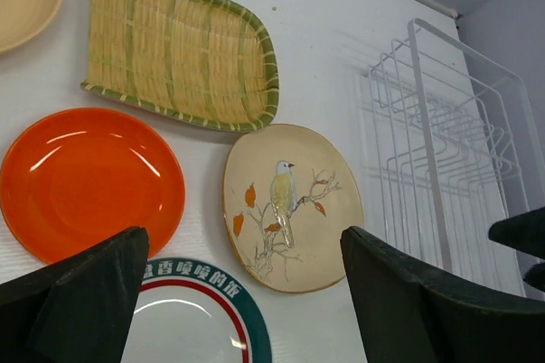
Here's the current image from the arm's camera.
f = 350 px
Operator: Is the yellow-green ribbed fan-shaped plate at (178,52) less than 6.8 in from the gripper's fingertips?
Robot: no
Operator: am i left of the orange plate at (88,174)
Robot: no
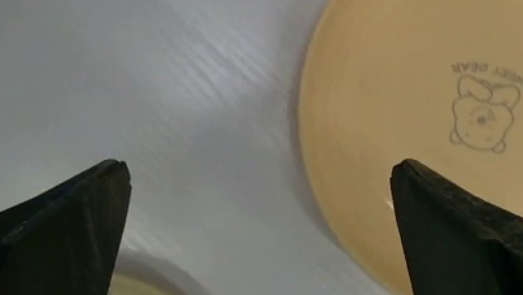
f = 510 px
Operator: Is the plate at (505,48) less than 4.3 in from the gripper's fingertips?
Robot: no
